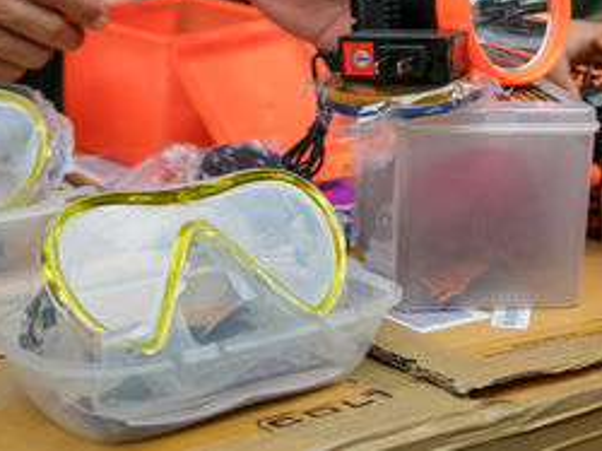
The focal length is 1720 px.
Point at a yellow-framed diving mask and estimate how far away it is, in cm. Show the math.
Location: (189, 261)
Endpoints: (27, 309), (343, 235)
Span in the image = sqrt((343 - 27)^2 + (309 - 235)^2) = 325 px
Real span: about 15.7 cm
Distance from the camera = focal length * real span / span in the image = 1720 * 15.7 / 325 = 83.1 cm
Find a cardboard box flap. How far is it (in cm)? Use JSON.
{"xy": [574, 331], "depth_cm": 89.8}
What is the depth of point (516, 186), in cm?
92.2
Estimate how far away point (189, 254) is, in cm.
82.0
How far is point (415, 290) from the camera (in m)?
0.925
